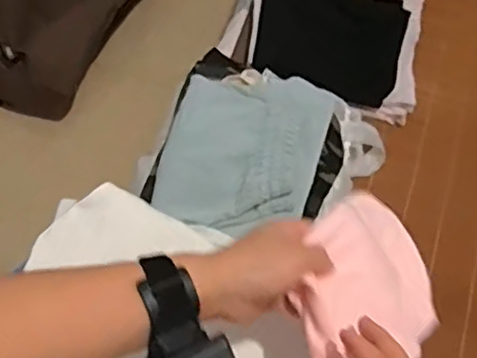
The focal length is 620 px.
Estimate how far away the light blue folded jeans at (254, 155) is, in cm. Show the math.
Edge pixels: (271, 74), (216, 231)
True size ≈ 22.3 cm
Size in the image = √((271 − 216)² + (231 − 74)²) = 166 px
Distance = focal length × true size / size in the image = 620 × 22.3 / 166 = 83.3 cm
